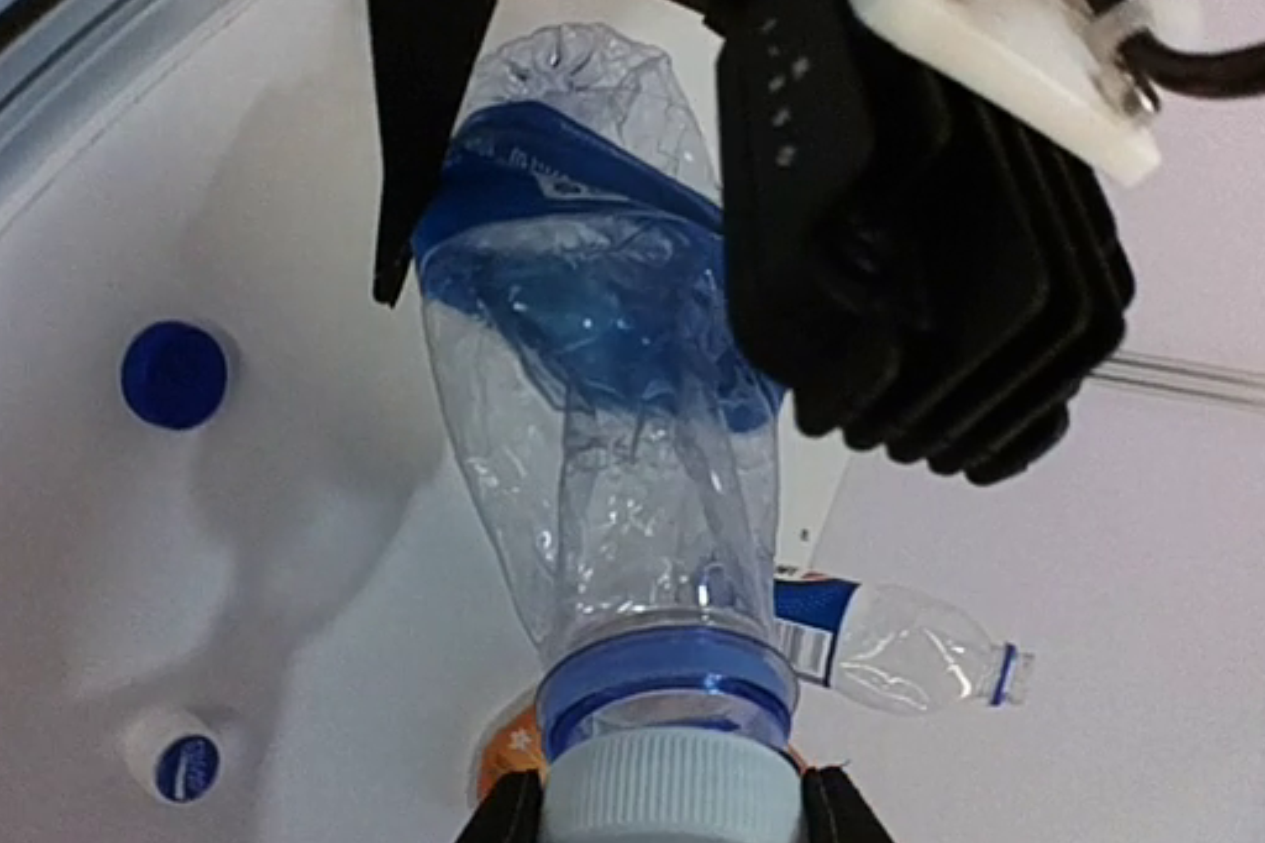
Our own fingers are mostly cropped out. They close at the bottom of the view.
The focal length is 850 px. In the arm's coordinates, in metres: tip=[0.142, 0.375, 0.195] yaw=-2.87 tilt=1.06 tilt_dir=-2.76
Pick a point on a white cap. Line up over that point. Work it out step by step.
White cap: pixel (670, 826)
Spot straight below the gripper: (42, 474)
Error right in the picture ≈ -0.012 m (measured parallel to the ground, though from here the point appears right of the landing spot)
Error up in the picture ≈ 0.015 m (measured parallel to the ground, though from here the point appears below the landing spot)
Picture right, in the arm's axes = (cos(yaw), sin(yaw)) = (cos(-2.87), sin(-2.87)) = (-0.963, -0.268)
Picture up, in the arm's axes = (-sin(yaw), cos(yaw)) = (0.268, -0.963)
Move = error right · picture right + error up · picture up = -0.012 · (-0.963, -0.268) + 0.015 · (0.268, -0.963) = (0.016, -0.011) m
New position = tip + move = (0.142, 0.375) + (0.016, -0.011) = (0.158, 0.364) m
Distance to move = √(0.016² + (-0.011)²) = 0.019 m
Already lined up (within 0.02 m)? 0.019 < 0.02, so yes
